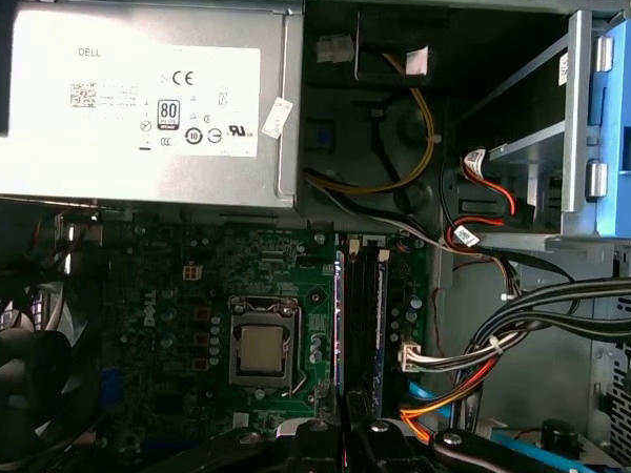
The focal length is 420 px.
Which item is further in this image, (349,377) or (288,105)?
(349,377)

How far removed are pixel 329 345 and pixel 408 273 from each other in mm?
78

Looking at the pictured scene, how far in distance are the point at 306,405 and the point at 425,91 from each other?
0.802ft

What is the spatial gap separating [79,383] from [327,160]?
0.717 ft

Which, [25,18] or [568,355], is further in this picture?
[568,355]

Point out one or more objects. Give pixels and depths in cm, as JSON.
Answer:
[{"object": "grey power supply", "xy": [139, 95], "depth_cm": 16.2}, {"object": "CPU socket", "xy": [262, 346], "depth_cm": 30.0}]

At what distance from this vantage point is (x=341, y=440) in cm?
10.8

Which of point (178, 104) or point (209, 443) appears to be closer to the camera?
point (209, 443)

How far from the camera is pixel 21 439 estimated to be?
198 mm

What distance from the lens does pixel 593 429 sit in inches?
12.88

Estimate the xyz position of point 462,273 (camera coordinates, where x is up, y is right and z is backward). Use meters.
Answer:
(-0.029, 0.113, -0.321)

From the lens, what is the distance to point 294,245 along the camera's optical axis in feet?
1.003

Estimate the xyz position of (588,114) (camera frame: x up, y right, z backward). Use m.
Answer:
(0.048, 0.108, -0.163)

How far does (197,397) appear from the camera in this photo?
30.5 centimetres

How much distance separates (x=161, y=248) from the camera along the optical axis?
0.304m

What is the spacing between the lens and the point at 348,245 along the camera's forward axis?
0.298m

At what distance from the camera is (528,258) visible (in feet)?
0.792

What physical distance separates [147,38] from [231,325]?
0.199 metres
